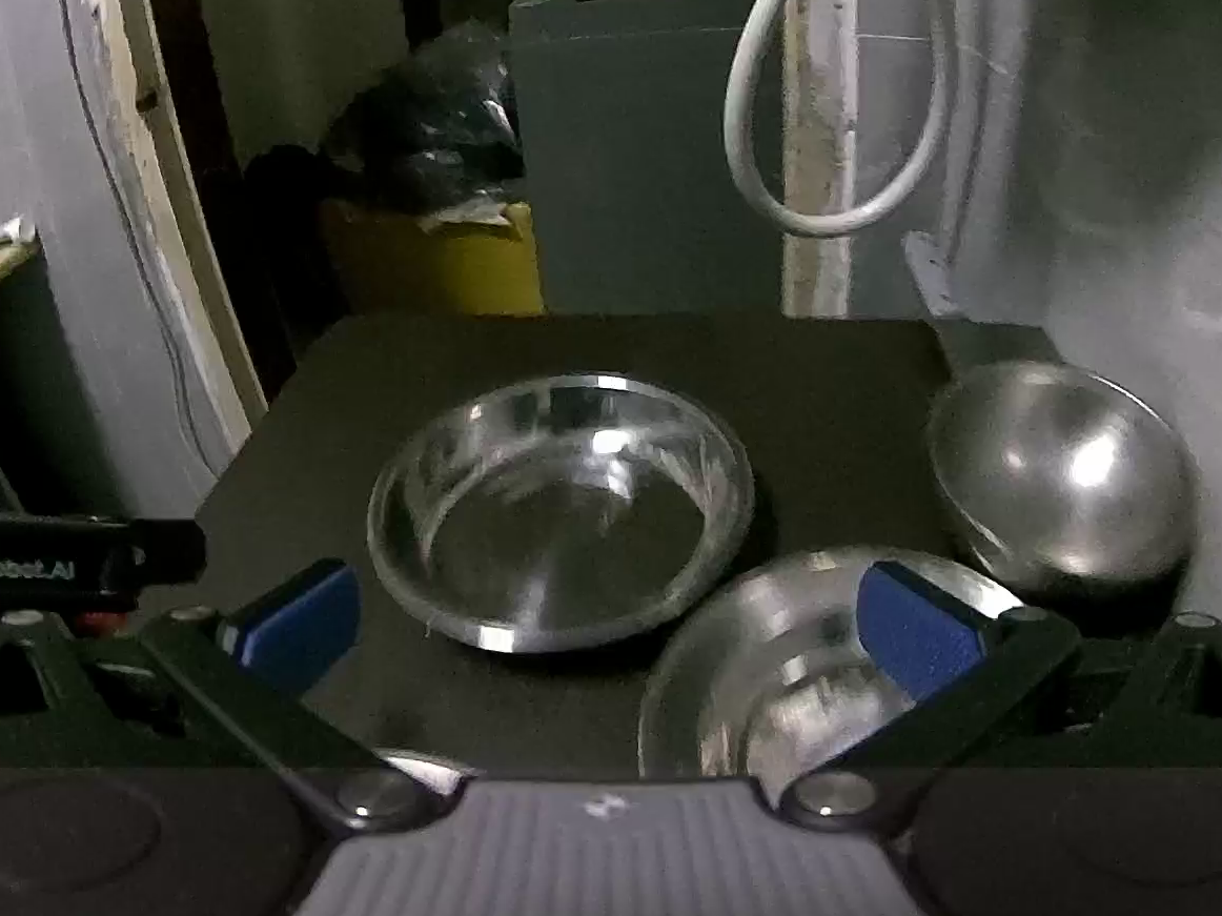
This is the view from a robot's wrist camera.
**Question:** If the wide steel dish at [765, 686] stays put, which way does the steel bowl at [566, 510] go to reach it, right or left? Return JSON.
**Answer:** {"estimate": "right"}

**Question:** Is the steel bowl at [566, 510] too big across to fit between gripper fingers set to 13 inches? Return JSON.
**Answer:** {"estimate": false}

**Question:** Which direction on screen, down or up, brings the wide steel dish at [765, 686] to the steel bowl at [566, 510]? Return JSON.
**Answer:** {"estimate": "up"}

